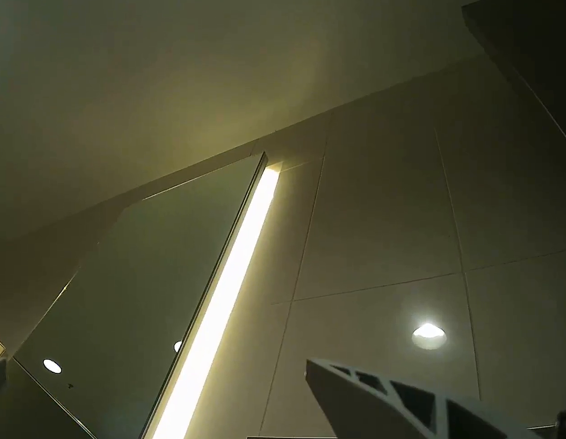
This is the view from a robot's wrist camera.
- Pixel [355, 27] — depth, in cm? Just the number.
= 146.5
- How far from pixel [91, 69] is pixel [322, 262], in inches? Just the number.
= 51.6
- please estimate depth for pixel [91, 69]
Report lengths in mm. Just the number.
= 1665
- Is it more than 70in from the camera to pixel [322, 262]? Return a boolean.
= False
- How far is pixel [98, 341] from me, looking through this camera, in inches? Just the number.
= 36.3
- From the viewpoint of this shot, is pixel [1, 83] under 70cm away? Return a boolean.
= False
